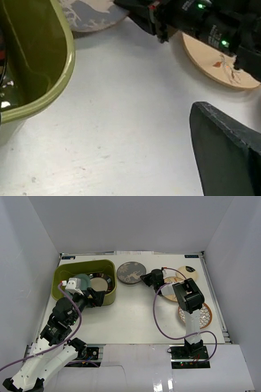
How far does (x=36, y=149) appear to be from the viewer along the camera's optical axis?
0.440m

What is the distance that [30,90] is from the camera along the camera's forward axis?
402 mm

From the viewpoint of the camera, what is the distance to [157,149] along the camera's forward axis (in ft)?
1.714

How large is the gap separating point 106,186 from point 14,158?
0.404 feet

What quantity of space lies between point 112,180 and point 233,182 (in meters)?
0.380

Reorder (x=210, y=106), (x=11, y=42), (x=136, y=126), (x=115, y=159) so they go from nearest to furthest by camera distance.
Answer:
1. (x=210, y=106)
2. (x=11, y=42)
3. (x=115, y=159)
4. (x=136, y=126)

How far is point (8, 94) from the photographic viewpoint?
1.409ft

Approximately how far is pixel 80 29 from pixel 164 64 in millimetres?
162

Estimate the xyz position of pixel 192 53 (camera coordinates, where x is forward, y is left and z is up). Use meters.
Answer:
(0.623, -0.109, 0.080)

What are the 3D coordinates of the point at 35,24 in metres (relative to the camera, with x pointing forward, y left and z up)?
(0.372, 0.104, 0.080)

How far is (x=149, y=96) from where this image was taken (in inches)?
22.01

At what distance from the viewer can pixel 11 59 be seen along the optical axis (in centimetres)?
44.0

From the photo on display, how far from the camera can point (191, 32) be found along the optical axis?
50.7cm

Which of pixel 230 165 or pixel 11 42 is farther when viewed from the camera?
pixel 11 42

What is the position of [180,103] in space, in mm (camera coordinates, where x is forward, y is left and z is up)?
(582, -81, -9)

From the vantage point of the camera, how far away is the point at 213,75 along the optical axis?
0.616 metres

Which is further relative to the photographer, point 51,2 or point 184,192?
point 184,192

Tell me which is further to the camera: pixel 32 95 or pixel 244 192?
pixel 32 95

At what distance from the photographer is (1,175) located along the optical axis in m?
0.407

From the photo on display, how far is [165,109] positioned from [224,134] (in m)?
0.453

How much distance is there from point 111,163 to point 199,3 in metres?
0.254

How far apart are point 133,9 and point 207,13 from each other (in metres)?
0.123

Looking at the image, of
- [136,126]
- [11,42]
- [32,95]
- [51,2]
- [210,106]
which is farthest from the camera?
[136,126]
